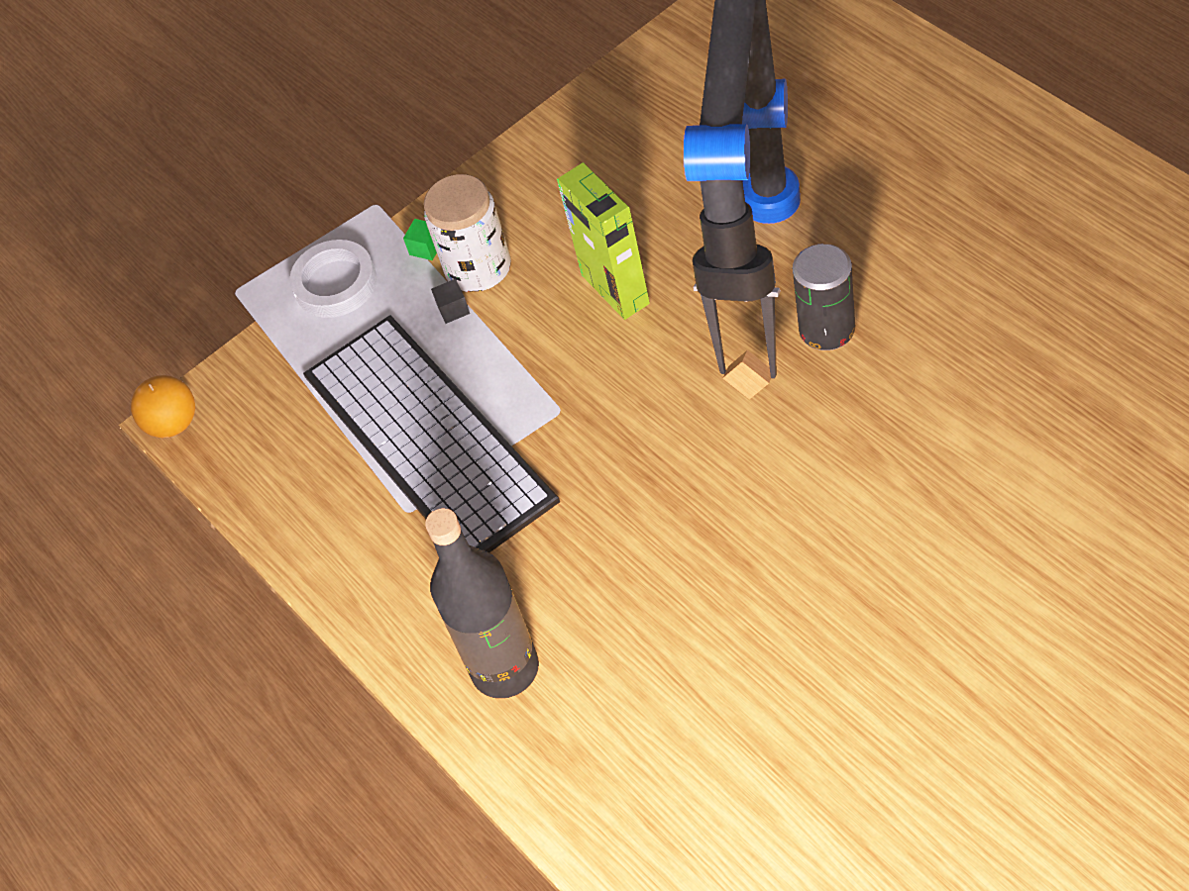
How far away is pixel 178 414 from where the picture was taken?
7.015 ft

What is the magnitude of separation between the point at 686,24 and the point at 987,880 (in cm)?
124.2

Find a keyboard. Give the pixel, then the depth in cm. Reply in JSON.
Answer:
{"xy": [430, 436], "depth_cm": 210.4}

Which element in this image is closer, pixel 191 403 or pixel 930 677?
pixel 930 677

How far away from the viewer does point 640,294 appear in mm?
2156

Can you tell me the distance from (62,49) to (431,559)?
2359mm

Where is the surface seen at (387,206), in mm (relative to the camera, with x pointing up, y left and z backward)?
(467, 403, -3520)

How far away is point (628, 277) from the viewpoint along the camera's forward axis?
6.956 ft

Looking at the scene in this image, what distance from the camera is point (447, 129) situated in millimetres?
3611

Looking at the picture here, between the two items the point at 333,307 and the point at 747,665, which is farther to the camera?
the point at 333,307

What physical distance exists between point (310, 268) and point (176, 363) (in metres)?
1.179

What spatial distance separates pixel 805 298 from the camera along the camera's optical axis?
202.8 centimetres

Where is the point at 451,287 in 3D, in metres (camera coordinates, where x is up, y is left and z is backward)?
(0.193, 0.175, -2.199)

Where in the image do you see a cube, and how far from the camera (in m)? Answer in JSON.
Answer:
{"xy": [419, 241], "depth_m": 2.249}

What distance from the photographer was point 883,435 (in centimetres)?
202.4

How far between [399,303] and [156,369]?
50.34 inches

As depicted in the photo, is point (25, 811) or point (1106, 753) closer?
point (1106, 753)

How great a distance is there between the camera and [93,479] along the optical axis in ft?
10.694

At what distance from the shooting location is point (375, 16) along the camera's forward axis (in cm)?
383.1
